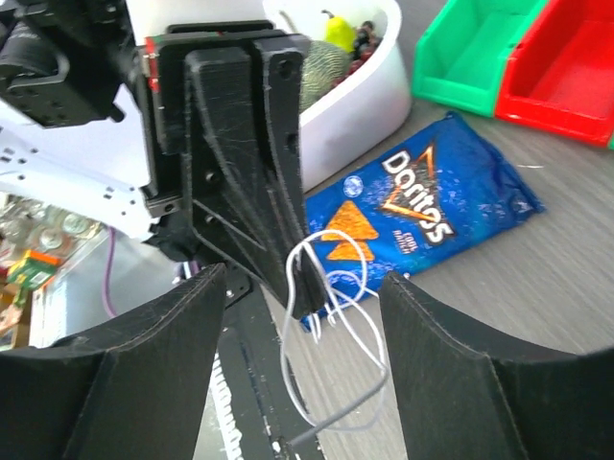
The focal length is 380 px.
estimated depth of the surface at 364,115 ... 46.7 centimeters
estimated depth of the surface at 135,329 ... 8.2 centimeters
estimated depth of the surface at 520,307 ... 37.3 centimeters
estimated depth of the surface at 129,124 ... 72.7 centimeters
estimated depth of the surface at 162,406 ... 8.6 centimeters
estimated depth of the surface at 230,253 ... 19.9 centimeters
